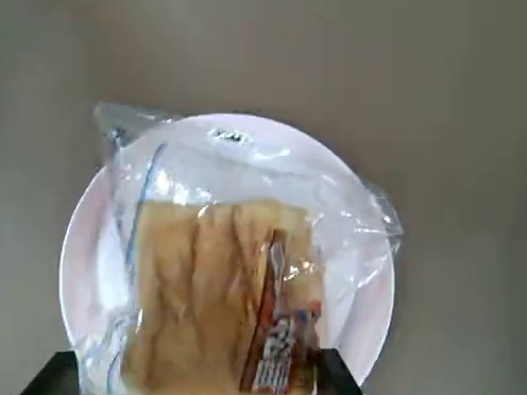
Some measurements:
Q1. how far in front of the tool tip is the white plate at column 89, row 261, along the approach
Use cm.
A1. 8.9

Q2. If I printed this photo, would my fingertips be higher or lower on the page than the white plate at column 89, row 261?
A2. lower

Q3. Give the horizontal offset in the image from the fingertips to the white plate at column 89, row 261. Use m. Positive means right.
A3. -0.071

